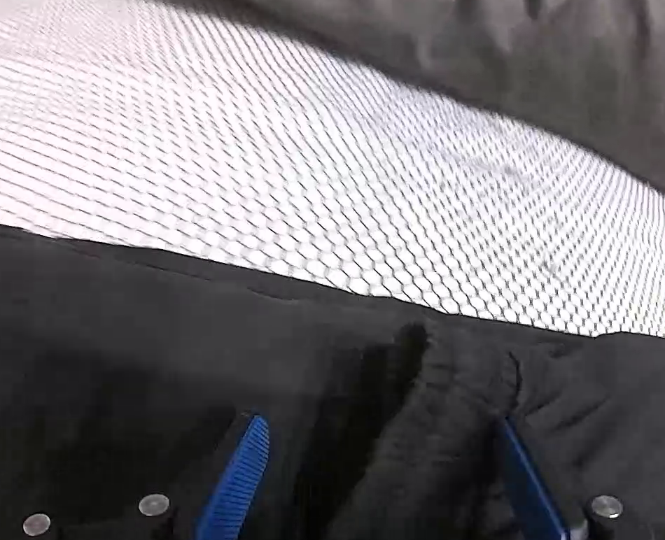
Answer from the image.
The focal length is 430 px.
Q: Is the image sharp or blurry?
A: Blurry
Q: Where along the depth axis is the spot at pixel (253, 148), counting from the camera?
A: 23.5 centimeters
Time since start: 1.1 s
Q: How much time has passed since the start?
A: 1.1 seconds
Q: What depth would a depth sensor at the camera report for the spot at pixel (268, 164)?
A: 23.1 centimeters
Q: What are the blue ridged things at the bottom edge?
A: They look like the gripper's fingers.
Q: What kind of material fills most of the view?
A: Dark fabric and mesh
